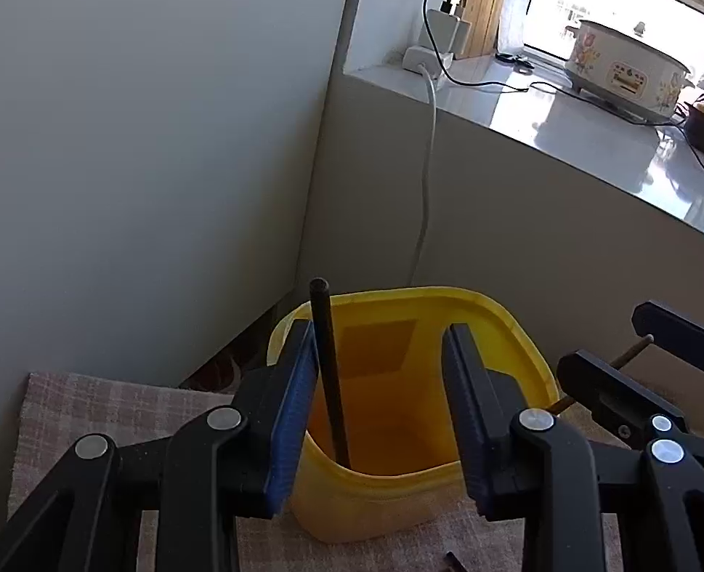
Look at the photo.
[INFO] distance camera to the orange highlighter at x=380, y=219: Can't see any orange highlighter
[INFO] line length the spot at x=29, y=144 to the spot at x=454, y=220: 397mm
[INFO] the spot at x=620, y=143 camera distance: 513mm
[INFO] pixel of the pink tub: Pink tub not visible
